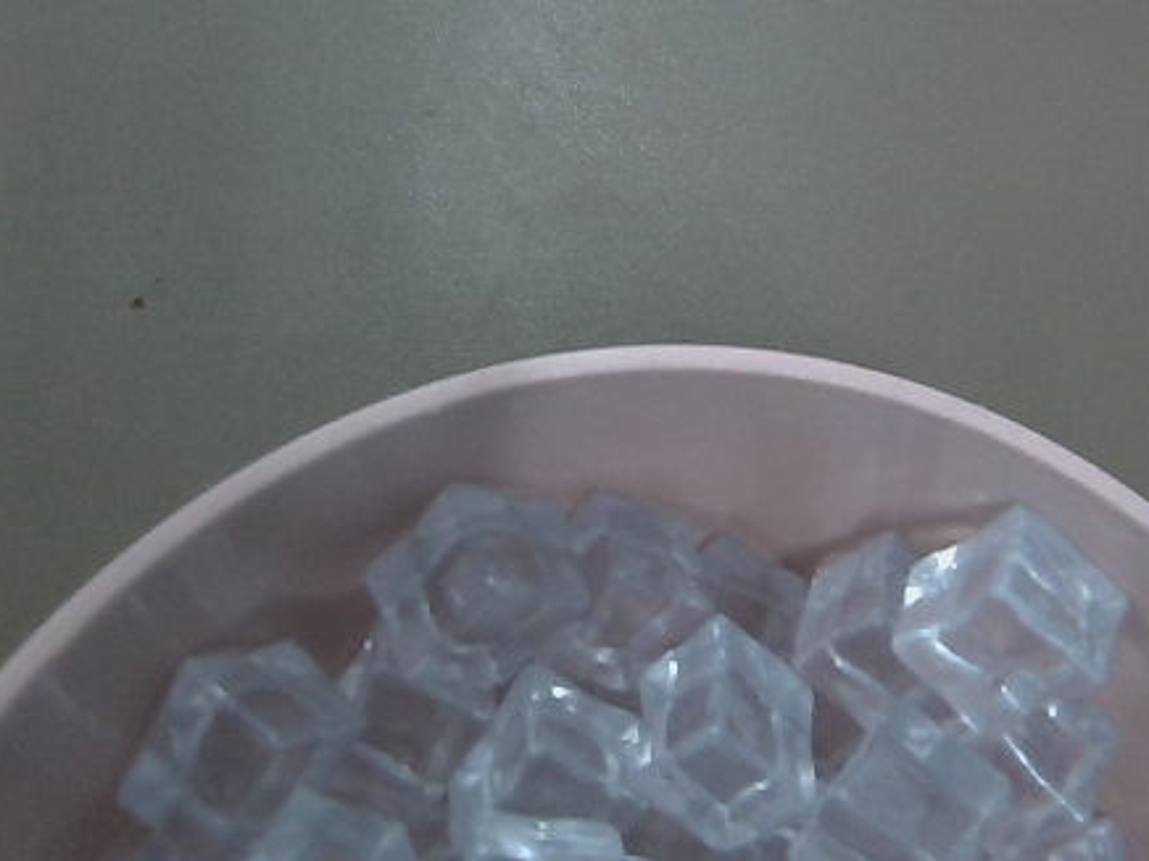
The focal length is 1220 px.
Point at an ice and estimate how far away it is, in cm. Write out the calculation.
Location: (1010, 620)
Endpoints: (938, 693), (1079, 552)
Span in pixels = √((1079 - 938)² + (693 - 552)²) = 199 px
True span ≈ 2.9 cm
Depth = focal length · true span / span in pixels = 1220 · 2.9 / 199 = 17.8 cm
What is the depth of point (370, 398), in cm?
25.3
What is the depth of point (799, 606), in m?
0.19
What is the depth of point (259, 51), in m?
0.27
